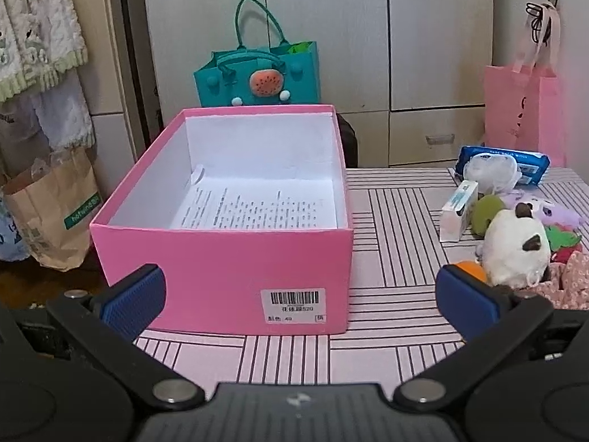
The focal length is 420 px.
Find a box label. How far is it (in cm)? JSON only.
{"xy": [282, 306], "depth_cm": 32.5}
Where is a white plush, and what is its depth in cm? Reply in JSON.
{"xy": [512, 260], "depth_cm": 34.1}
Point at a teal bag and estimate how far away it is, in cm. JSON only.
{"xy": [241, 76], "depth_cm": 103.0}
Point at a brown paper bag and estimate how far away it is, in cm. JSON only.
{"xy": [52, 209], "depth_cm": 115.1}
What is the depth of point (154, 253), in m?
0.31
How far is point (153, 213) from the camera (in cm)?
44.2
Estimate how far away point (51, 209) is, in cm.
114.8
